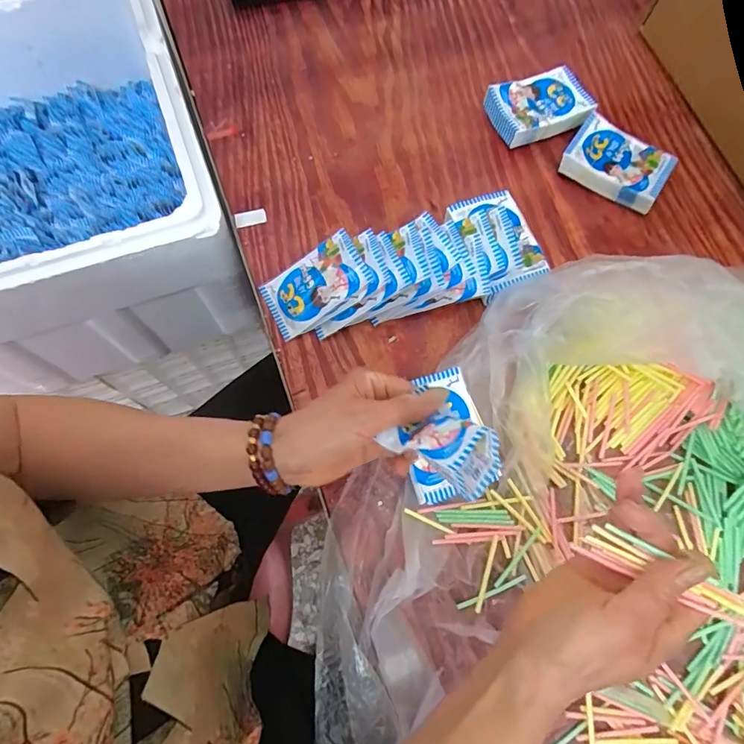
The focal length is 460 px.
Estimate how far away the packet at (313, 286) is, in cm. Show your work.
Edges: (271, 314), (361, 257)
Physical span ~ 10.3 cm
Span in pixels = sqrt((361 - 271)**2 + (314 - 257)**2) = 107 px
Distance = focal length * physical span / span in pixels = 460 * 10.3 / 107 = 44.3 cm
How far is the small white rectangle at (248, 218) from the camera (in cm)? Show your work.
Edges: (234, 222), (266, 215)
Physical span ~ 3.5 cm
Span in pixels = sqrt((266 - 234)**2 + (222 - 215)**2) = 33 px
Distance = focal length * physical span / span in pixels = 460 * 3.5 / 33 = 48.8 cm
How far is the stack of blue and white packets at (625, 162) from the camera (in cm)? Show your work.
Edges: (572, 139), (661, 190)
Physical span ~ 11.4 cm
Span in pixels = sqrt((661 - 572)**2 + (190 - 139)**2) = 103 px
Distance = focal length * physical span / span in pixels = 460 * 11.4 / 103 = 50.9 cm
